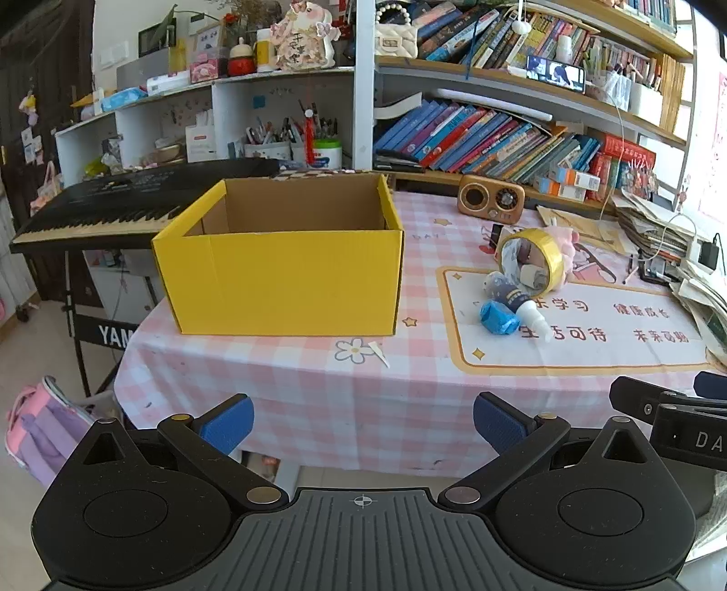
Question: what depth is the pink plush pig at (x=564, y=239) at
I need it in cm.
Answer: About 42.2 cm.

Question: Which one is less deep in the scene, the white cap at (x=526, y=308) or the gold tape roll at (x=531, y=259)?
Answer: The white cap.

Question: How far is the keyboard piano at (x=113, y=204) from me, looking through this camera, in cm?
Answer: About 66.0 cm.

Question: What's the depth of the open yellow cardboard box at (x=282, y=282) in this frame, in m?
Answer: About 0.300 m.

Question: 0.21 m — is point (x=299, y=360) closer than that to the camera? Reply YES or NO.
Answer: NO.

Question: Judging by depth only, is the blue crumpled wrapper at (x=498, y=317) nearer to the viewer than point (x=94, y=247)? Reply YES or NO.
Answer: YES.

